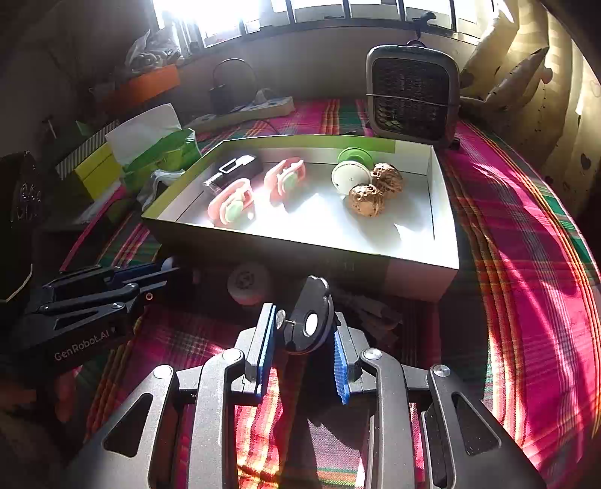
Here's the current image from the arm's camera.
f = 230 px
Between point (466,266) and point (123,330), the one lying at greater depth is point (466,266).
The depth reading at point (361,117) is 34.5 cm.
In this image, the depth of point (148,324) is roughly 14.5 cm.
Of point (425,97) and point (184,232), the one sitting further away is point (425,97).
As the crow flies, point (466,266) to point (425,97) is 19.7 cm.
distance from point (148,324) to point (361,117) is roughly 41.9 cm
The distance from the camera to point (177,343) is 13.3 cm.
